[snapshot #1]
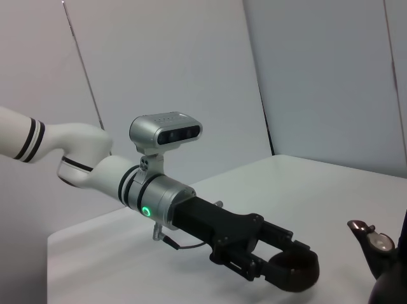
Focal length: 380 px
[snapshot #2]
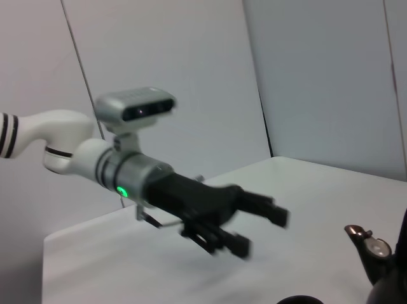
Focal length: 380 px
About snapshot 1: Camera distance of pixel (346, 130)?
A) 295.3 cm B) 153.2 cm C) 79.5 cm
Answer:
C)
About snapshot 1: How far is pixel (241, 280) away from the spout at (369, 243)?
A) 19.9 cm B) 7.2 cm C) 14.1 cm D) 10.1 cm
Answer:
A)
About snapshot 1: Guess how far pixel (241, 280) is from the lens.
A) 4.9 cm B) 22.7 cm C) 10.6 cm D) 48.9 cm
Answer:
D)
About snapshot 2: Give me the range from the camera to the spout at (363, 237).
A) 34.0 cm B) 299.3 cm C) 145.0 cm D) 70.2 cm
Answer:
A)
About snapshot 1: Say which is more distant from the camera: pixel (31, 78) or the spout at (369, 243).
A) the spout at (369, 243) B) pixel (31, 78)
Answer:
B)
